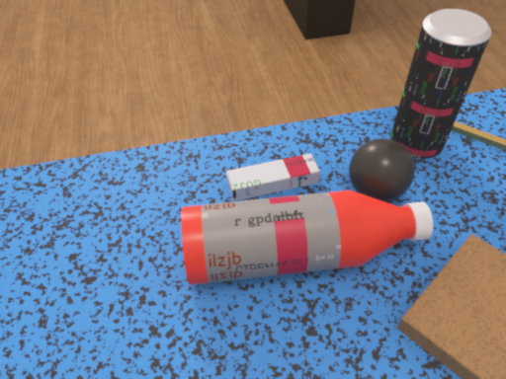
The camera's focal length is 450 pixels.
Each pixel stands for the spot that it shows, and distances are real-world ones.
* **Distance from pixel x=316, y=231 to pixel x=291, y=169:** 4.2 inches
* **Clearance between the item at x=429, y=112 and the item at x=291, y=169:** 3.5 inches
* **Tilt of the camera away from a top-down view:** 41 degrees
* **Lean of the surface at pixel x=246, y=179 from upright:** 90 degrees
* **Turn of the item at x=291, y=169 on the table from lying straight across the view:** 15 degrees
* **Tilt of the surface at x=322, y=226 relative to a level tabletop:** 28 degrees
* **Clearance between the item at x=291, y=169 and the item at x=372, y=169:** 1.0 inches
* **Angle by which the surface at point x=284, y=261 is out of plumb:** 16 degrees
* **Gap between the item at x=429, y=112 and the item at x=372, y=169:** 1.1 inches
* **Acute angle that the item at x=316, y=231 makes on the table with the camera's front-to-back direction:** 85 degrees
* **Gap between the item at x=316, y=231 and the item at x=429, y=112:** 3.3 inches
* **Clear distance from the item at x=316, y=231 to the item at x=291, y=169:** 1.4 inches
